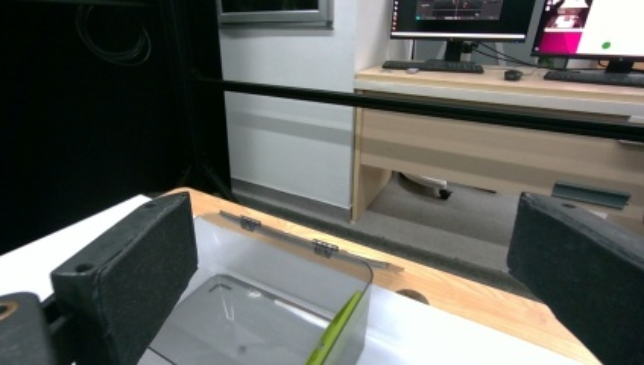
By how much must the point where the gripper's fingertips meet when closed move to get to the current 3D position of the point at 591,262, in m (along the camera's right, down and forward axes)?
(0.046, 0.010, -0.046)

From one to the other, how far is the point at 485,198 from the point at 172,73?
5.899 ft

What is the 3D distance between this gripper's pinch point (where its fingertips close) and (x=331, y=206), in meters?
1.597

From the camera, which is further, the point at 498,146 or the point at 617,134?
the point at 498,146

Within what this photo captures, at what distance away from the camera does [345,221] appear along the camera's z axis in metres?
1.716

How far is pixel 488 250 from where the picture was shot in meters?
1.512

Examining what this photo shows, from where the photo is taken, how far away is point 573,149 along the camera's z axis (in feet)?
3.681

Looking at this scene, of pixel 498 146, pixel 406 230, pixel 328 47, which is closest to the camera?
pixel 498 146

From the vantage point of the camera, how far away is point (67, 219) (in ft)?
4.293

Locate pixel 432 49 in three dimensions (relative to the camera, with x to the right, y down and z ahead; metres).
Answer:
(0.661, -0.791, 1.964)

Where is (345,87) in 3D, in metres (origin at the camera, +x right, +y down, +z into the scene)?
(0.101, -0.398, 1.393)

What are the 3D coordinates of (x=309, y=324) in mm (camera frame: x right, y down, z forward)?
(-14, 165, 379)

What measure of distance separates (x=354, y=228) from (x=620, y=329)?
5.308ft

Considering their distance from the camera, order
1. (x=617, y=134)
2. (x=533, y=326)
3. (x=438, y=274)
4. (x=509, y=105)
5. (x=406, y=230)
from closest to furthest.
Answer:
(x=533, y=326) < (x=438, y=274) < (x=617, y=134) < (x=509, y=105) < (x=406, y=230)

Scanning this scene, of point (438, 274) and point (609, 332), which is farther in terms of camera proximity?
point (438, 274)

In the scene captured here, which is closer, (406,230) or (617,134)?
(617,134)

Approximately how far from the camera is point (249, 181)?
1.918 meters

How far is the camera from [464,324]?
379mm

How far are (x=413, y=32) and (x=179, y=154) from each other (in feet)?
4.234

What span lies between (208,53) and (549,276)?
1.509 metres

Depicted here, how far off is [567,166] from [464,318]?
1.059m

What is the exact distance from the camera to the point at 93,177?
135.0cm

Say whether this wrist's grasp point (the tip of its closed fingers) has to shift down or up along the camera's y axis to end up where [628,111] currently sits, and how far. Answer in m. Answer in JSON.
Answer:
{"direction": "up", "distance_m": 0.213}

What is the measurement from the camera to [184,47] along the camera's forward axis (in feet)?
4.559

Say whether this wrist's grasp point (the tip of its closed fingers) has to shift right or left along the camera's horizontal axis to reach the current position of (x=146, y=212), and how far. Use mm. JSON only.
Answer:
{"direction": "left", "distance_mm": 50}

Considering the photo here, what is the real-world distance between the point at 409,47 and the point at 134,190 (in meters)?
1.692

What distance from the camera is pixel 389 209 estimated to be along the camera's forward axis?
1835 mm
